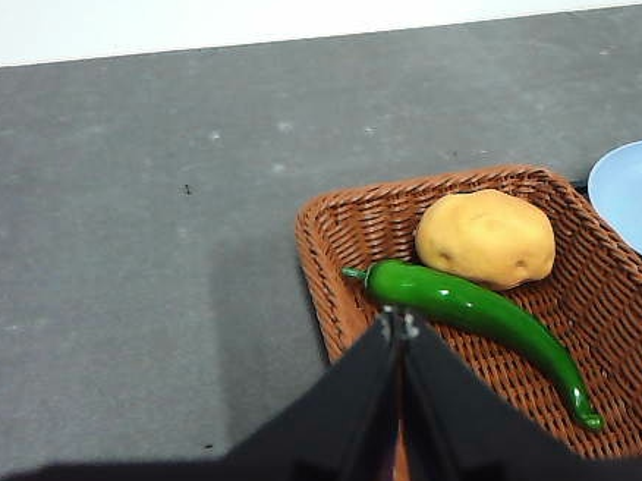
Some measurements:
Query: Could you tell me how far apart the long green pepper located at (x=444, y=298) and the yellow-brown potato located at (x=487, y=236) really are (centimeters)? No need to be exact. Say it as you would aloud.
Result: five centimetres
Query: How far does the long green pepper lie from the point of view of this shot (centimeters)? No need to be exact. Say it as you would aloud.
Result: forty centimetres
Query: With the gripper opened to 10 centimetres, will the yellow-brown potato fit between the fingers? Yes or no?
Result: yes
Query: From end to end, how long is the yellow-brown potato (centimeters)? No need to be exact. Say it as you would aloud.
Result: nine centimetres
